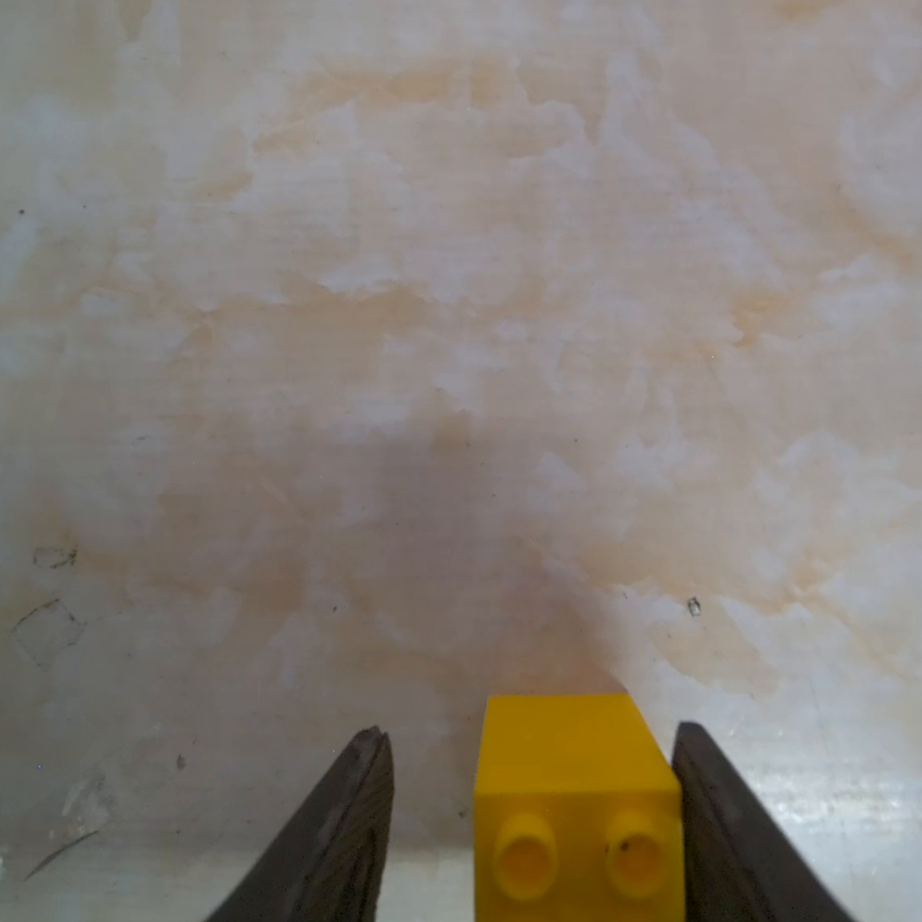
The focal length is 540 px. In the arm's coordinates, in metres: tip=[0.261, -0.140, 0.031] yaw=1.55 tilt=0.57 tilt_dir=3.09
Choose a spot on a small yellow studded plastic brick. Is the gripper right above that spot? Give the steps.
Small yellow studded plastic brick: at (576, 771)
Where the gripper would land: (522, 761)
Offset right in the picture ≈ 0.008 m
Offset up in the picture ≈ 0.003 m
Picture right, in the arm's axes = (cos(yaw), sin(yaw)) = (cos(1.55), sin(1.55)) = (0.021, 1.000)
Picture up, in the arm's axes = (-sin(yaw), cos(yaw)) = (-1.000, 0.021)
Move = offset right × picture right + offset up × picture up = 0.008 × (0.021, 1.000) + 0.003 × (-1.000, 0.021) = (-0.003, 0.008) m
New position = tip + move = (0.261, -0.140) + (-0.003, 0.008) = (0.258, -0.132) m
Length of the move = √((-0.003)² + 0.008²) = 0.009 m
Lined up (within 0.02 m)? 0.009 < 0.02, so yes
